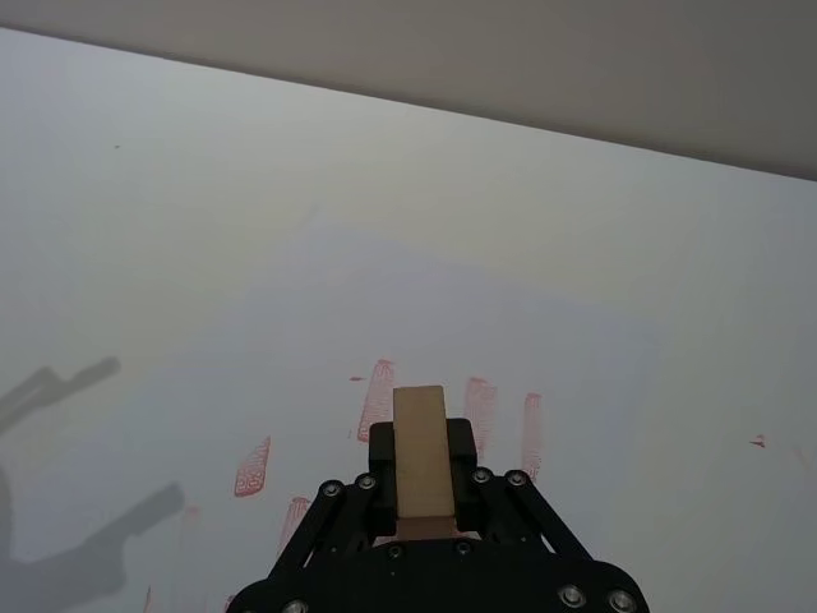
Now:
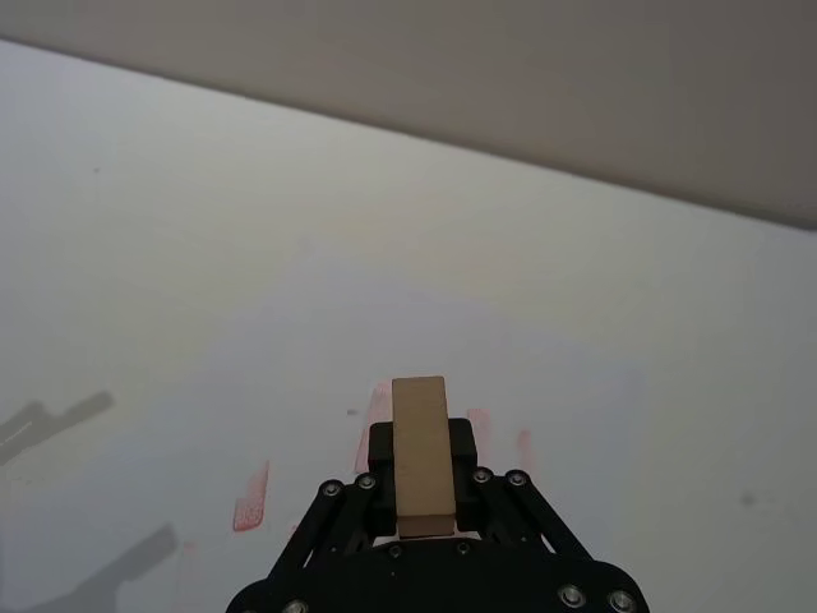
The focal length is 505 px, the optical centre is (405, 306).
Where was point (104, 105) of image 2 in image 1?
[114, 87]
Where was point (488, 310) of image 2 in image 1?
[495, 281]
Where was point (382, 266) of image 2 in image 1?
[388, 238]
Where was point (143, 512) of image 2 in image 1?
[146, 476]
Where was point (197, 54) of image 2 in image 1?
[205, 34]
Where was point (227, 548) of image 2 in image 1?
[229, 511]
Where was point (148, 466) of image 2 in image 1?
[152, 432]
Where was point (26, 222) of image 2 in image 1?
[38, 200]
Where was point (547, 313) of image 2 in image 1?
[555, 283]
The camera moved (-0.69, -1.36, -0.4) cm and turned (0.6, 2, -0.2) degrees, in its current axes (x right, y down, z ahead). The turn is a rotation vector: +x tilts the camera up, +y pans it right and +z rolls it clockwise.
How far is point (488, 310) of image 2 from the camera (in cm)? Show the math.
Match in image 1: (495, 281)
Lens distortion: small
Corrected for the turn = (495, 281) rotated by (-0.6, -2, 0.2) degrees = (477, 287)
Parallax in y = 287 − 310 = -23 px
Pixels from centre = 287 − 306 = -19 px
Depth = (focal length × move down − pixels from centre × move ahead) ÷ parallax = (505 × (-1.36) − (-19) × (-0.4)) ÷ (-23) = (-686.8 − 7.6) ÷ (-23) = -694.4 ÷ (-23) = 30.2 cm
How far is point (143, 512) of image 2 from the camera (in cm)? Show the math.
Match in image 1: (146, 476)
Lens distortion: small
Corrected for the turn = (146, 476) rotated by (-0.6, -2, 0.2) degrees = (122, 484)
Parallax in y = 484 − 512 = -28 px
Pixels from centre = 484 − 306 = 178 px
Depth = (focal length × move down − pixels from centre × move ahead) ÷ parallax = (505 × (-1.36) − 178 × (-0.4)) ÷ (-28) = (-686.8 − (-71.2)) ÷ (-28) = -615.6 ÷ (-28) = 22.0 cm
